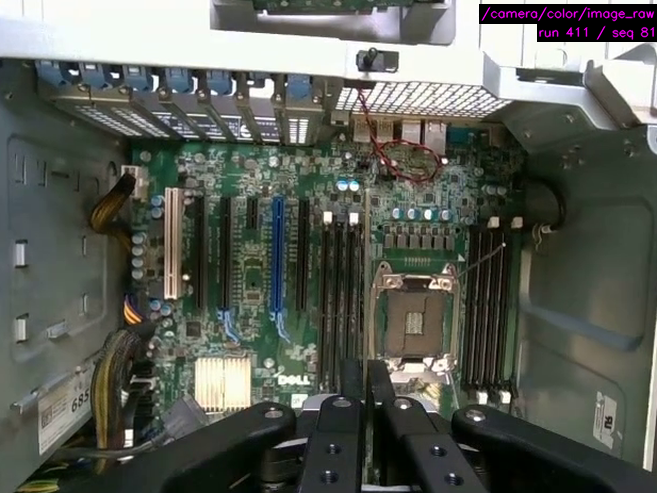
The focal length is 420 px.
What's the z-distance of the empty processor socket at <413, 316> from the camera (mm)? approx. 354 millimetres
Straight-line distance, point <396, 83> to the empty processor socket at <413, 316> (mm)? approx. 212 millimetres
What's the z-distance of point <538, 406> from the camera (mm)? approx. 337 millimetres
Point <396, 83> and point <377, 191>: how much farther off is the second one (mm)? approx. 149 millimetres
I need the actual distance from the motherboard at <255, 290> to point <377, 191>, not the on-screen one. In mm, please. approx. 128 millimetres
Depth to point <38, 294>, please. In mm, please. approx. 226 millimetres
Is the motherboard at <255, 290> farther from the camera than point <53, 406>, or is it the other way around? the motherboard at <255, 290>
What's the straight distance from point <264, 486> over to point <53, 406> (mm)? approx. 211 millimetres
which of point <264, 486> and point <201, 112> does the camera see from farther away point <201, 112>
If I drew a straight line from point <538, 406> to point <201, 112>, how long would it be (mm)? approx. 336 millimetres
